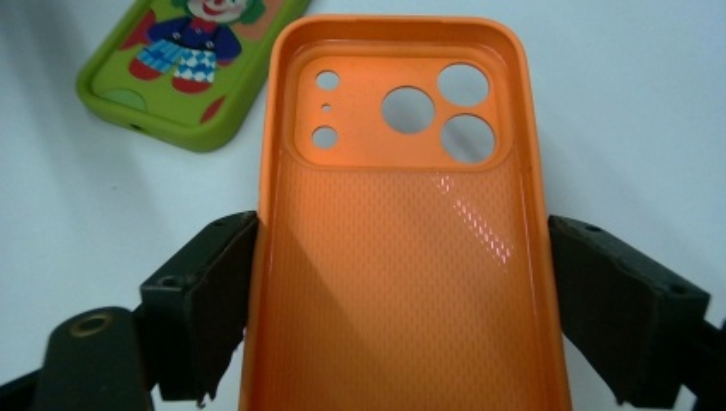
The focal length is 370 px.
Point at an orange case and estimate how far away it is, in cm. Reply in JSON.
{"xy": [404, 321], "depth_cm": 8.4}
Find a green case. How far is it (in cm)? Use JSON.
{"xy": [172, 76], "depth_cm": 16.3}
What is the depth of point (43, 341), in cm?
13.8
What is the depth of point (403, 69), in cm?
10.3
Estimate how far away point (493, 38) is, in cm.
9.9
